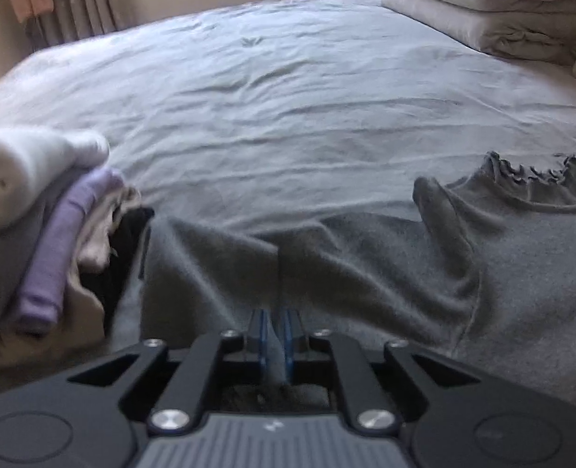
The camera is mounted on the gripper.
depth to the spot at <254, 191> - 26.3 centimetres
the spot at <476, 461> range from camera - 4.4 centimetres
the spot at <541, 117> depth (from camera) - 33.6 centimetres
